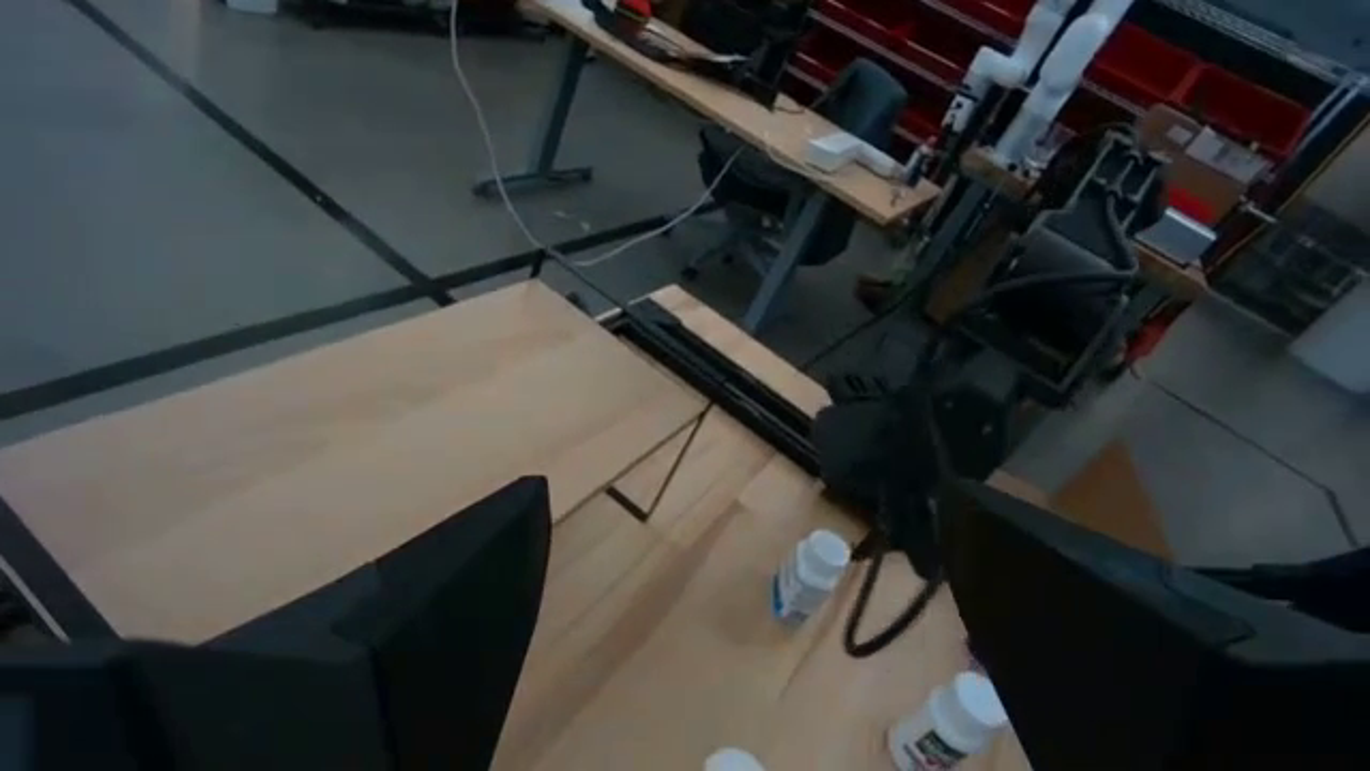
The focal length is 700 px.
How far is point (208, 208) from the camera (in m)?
2.194
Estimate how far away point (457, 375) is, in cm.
48.5
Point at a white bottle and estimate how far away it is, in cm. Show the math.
Position in the image: (810, 570)
Edge pixels: (777, 618), (838, 536)
Span in pixels = √((838 − 777)² + (618 − 536)²) = 102 px
Actual span ≈ 9.5 cm
Depth = focal length × actual span ÷ span in pixels = 700 × 9.5 ÷ 102 = 65.2 cm
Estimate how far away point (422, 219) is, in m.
2.627
